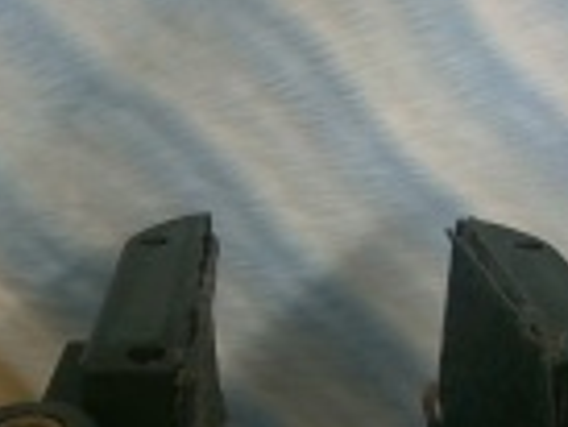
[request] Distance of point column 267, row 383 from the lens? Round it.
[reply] 0.11 m
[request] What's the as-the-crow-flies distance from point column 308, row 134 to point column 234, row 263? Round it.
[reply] 0.02 m
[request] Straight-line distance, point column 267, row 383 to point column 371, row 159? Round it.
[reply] 0.04 m
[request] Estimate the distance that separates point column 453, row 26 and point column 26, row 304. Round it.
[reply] 0.07 m
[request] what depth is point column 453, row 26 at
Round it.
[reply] 0.13 m
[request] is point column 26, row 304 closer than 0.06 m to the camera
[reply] nope
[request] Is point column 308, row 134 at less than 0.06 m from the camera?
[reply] nope
